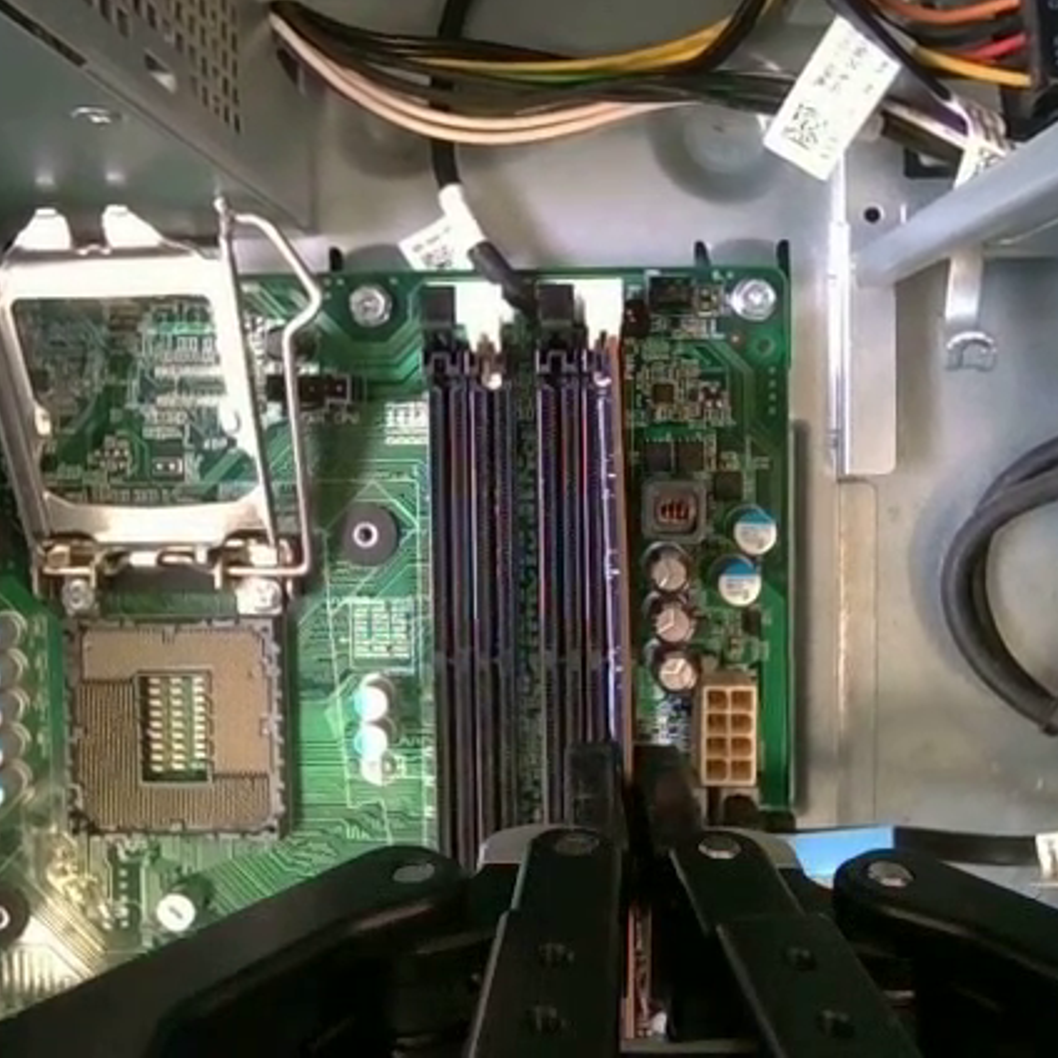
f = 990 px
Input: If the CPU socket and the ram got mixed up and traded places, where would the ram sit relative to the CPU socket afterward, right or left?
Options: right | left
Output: left
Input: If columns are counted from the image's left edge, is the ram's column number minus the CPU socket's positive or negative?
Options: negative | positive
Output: positive
